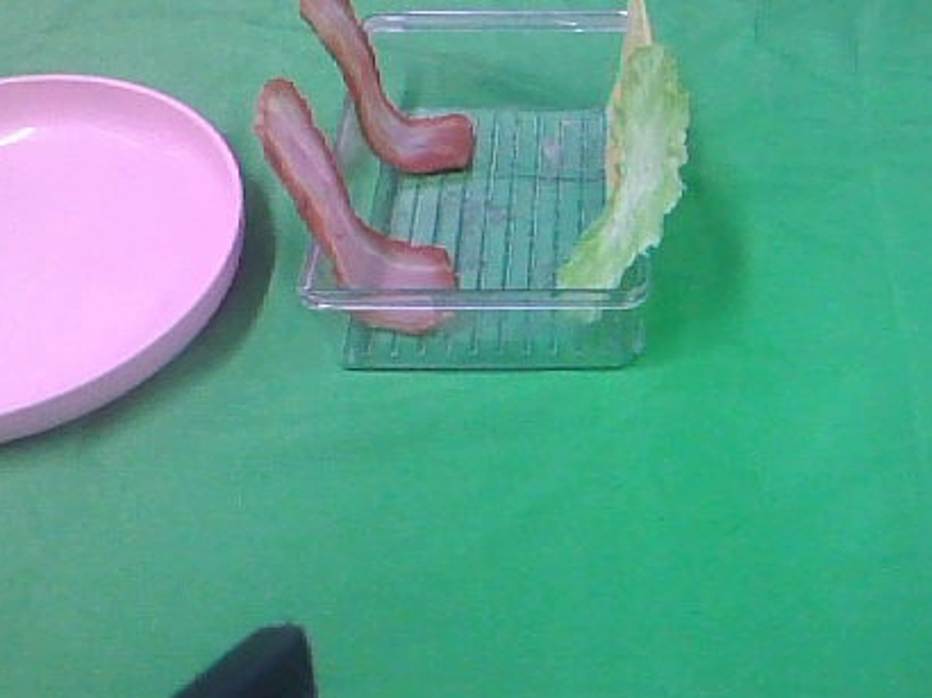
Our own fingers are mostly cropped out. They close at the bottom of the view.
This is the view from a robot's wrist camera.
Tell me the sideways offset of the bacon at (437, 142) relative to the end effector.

8 centimeters left to line up with the bacon at (437, 142).

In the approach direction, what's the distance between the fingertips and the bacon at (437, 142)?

44 centimeters along the approach axis.

